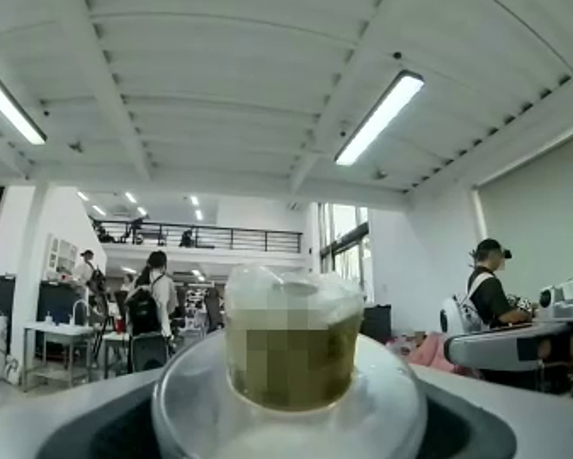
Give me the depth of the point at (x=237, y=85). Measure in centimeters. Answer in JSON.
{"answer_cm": 201.5}
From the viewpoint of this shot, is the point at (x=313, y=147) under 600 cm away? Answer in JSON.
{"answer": true}
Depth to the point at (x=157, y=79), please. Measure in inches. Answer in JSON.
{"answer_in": 72.7}
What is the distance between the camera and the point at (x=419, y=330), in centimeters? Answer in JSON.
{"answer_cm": 357.6}
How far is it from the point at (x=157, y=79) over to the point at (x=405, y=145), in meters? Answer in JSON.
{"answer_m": 2.666}
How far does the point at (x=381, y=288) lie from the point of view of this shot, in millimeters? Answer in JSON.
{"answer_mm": 4616}
